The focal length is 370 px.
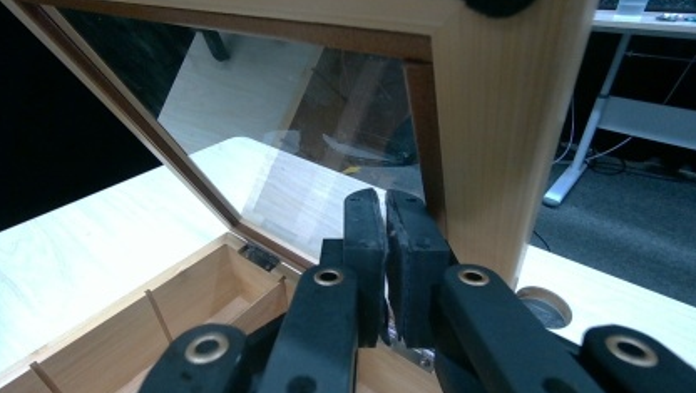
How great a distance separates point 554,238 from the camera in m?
1.339

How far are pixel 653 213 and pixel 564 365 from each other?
183.2 cm

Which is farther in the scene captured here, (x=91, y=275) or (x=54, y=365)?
(x=91, y=275)

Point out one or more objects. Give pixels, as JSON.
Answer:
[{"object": "glass pane", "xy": [271, 137]}]

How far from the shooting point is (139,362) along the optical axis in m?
0.275

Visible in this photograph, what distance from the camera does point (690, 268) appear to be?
3.931 feet

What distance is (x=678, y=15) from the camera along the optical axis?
3.561 ft

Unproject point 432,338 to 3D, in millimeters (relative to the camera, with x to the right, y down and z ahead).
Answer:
(18, 31, 79)

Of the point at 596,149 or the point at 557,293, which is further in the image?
the point at 596,149

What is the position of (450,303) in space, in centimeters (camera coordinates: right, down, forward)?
(1.9, 2.0, 6.7)

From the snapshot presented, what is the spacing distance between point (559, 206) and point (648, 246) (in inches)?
12.54

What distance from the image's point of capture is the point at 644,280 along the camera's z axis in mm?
1160

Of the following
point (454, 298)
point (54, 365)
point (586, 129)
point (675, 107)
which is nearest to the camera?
point (454, 298)

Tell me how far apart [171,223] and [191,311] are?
0.186m

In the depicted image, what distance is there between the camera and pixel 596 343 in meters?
0.057

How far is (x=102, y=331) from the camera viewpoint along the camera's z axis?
241 mm

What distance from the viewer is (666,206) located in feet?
4.859

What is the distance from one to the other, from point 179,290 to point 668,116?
69.62 inches
